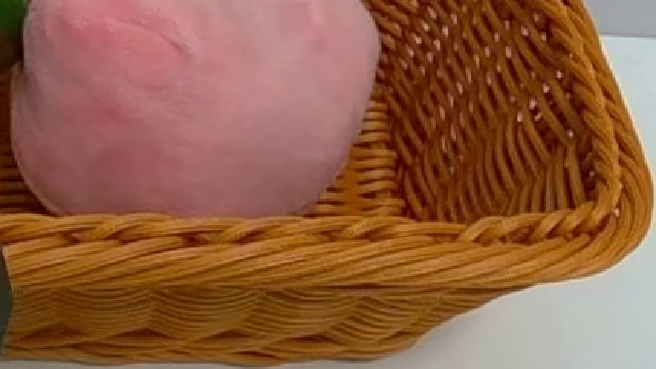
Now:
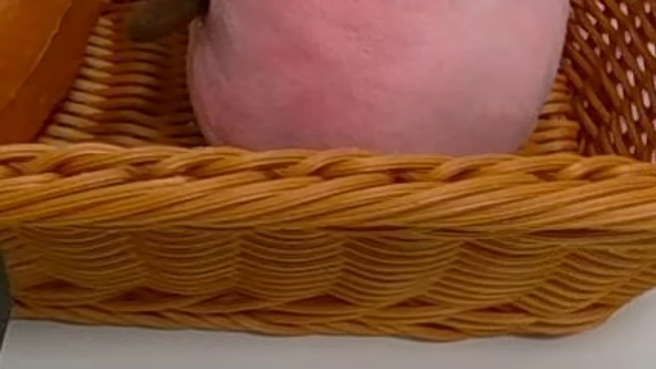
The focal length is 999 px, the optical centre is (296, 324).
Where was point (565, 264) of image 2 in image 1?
[360, 305]
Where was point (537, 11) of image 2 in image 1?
[341, 61]
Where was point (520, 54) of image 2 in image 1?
[324, 104]
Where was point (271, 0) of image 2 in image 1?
[79, 60]
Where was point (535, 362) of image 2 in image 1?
out of view
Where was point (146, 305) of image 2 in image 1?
out of view
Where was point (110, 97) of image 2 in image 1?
out of view
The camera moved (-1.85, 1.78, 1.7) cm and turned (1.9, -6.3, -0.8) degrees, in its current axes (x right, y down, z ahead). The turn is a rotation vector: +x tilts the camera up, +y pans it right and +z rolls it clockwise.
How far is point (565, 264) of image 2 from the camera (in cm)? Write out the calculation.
Match in image 1: (360, 305)
Lens distortion: small
Without the rotation = (360, 305) rotated by (-1.9, 6.3, 0.8) degrees = (472, 340)
Parallax in x = 472 - 565 = -93 px
Pixels from centre = 472 - 296 = 176 px
Depth = (focal length × move right - pixels from centre × move ahead) / parallax = (999 × (-1.85) - 176 × 1.7) / (-93) = (-1848.15 - 299.2) / (-93) = -2147.35 / (-93) = 23.1 cm
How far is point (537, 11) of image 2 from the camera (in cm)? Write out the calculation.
Match in image 1: (341, 61)
Lens distortion: small
Without the rotation = (341, 61) rotated by (-1.9, 6.3, 0.8) degrees = (455, 95)
Parallax in y = 95 - 11 = 84 px
Pixels from centre = 95 - 324 = -229 px
Depth = (focal length × move down - pixels from centre × move ahead) / parallax = (999 × 1.78 - (-229) × 1.7) / 84 = (1778.22 - (-389.3)) / 84 = 2167.52 / 84 = 25.8 cm
